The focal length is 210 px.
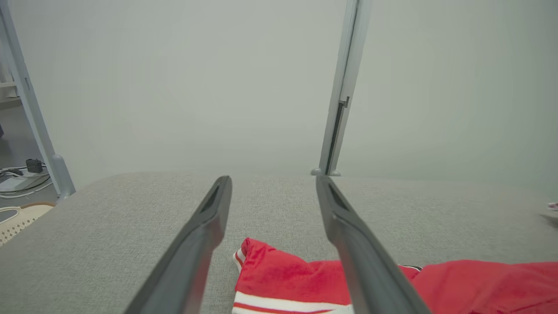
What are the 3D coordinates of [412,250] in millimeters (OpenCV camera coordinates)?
(176, 108, 275)

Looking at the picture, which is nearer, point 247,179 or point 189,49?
point 247,179

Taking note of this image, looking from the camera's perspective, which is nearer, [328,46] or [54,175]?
[328,46]

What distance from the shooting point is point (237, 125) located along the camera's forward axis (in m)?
0.730

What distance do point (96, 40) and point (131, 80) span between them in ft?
0.460

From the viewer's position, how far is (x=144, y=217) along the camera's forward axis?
31.0 centimetres

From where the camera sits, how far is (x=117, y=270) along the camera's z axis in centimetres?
22.7

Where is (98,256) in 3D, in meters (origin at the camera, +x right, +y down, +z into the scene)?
(-0.212, 0.105, 0.243)

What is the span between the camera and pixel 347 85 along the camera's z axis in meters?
0.671

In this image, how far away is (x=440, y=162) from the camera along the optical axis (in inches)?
30.57

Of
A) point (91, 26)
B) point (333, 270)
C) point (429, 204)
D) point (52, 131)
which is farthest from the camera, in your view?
point (52, 131)

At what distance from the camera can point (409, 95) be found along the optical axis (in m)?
0.675

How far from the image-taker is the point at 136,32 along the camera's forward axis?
0.602 m

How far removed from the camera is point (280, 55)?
63.7cm

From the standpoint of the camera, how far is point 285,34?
0.613 m

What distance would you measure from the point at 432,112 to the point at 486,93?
7.14 inches

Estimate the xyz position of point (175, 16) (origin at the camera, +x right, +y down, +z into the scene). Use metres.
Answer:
(-0.290, -0.429, 0.588)

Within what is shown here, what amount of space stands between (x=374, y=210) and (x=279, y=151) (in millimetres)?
471

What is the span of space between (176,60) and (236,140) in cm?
30.4

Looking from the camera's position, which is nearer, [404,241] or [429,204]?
[404,241]

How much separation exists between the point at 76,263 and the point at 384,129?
809 millimetres

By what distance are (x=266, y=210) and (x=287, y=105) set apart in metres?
0.460

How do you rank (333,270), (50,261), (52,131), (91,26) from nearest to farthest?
1. (333,270)
2. (50,261)
3. (91,26)
4. (52,131)
